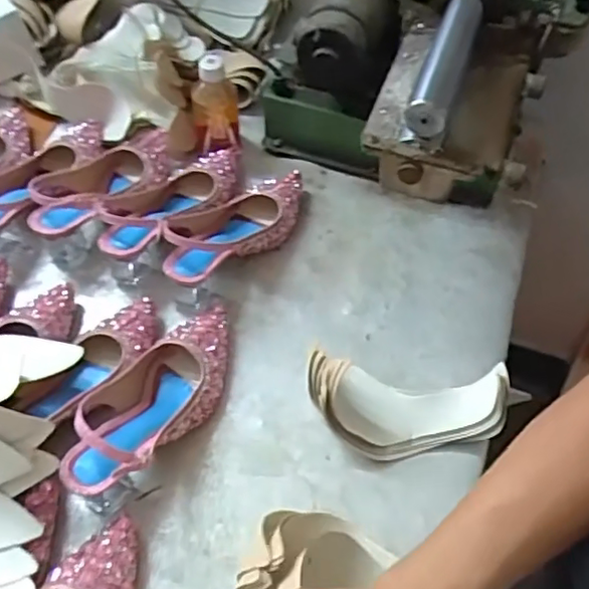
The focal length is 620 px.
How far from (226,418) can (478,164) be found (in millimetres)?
341

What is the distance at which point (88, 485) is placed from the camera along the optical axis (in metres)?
0.52

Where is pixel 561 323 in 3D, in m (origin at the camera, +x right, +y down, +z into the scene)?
(0.525, 0.056, 1.229)

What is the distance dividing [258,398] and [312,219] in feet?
0.80

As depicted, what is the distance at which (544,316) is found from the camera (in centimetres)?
121.8

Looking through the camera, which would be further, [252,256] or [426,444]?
[252,256]

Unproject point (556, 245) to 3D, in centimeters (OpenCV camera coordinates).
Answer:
(46.4, -8.6, 110.7)

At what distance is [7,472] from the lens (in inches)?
19.92

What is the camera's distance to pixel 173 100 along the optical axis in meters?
0.80

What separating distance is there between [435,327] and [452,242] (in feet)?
0.42

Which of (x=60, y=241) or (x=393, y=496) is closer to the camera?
(x=393, y=496)

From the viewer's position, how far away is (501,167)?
1.754 feet

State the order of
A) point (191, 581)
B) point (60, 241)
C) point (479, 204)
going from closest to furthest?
point (191, 581) < point (60, 241) < point (479, 204)

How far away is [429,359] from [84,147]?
0.49 m

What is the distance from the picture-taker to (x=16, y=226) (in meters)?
0.73

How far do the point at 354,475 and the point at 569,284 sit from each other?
2.484 feet

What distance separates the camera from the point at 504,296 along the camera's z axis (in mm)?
711

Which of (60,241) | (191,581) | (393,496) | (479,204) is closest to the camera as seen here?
(191,581)

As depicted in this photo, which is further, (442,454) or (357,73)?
(357,73)

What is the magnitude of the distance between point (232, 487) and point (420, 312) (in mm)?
281

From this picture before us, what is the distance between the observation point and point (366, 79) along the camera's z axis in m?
0.74

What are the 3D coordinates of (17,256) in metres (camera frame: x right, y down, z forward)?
(-0.326, -0.044, 0.734)

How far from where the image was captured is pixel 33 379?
1.895 feet
